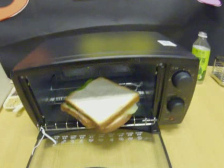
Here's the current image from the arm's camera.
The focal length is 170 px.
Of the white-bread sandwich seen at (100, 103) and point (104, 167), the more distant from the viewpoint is the white-bread sandwich seen at (100, 103).
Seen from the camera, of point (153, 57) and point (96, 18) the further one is point (96, 18).
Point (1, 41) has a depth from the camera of sixty-three centimetres.
